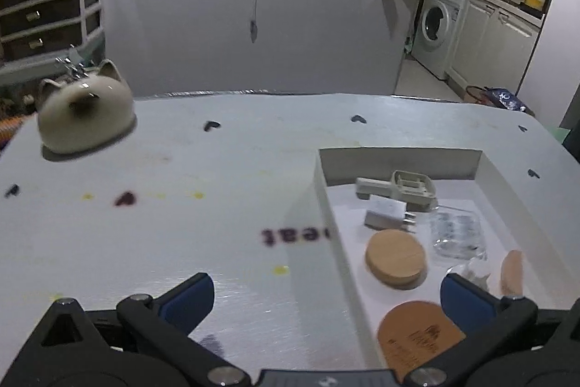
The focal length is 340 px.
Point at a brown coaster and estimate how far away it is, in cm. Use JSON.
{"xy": [395, 256], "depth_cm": 36.2}
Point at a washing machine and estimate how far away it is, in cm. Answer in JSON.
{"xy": [443, 4], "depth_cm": 247.4}
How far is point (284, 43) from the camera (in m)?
1.120
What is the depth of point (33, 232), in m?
0.313
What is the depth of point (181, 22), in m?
0.977
